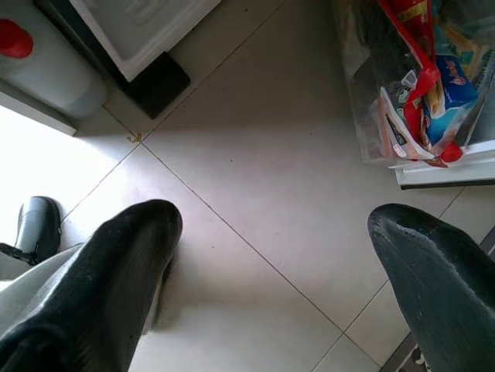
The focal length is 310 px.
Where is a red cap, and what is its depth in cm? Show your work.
Pixel: (16, 42)
Edge pixels: (16, 24), (16, 57)
Apparent span = 57 - 24 = 33 px
True span ≈ 3.9 cm
Depth = focal length · true span / apparent span = 310 · 3.9 / 33 = 36.6 cm
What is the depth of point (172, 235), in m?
0.094
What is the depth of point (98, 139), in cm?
60.9
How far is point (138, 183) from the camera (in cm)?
61.6
